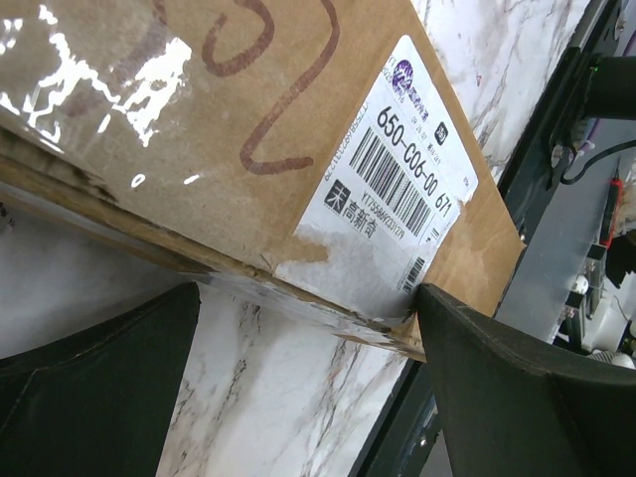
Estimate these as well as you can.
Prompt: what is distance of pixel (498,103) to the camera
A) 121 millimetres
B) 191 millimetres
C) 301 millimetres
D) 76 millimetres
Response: C

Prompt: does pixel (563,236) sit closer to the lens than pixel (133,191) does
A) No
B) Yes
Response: A

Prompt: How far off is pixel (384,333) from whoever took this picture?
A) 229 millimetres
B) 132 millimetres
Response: B

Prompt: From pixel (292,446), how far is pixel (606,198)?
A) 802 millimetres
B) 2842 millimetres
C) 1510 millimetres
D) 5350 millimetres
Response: A

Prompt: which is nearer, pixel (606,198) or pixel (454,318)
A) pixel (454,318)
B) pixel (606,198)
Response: A

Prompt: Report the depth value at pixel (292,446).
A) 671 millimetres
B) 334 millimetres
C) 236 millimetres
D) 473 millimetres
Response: C

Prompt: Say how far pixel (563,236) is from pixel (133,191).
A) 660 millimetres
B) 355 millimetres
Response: A

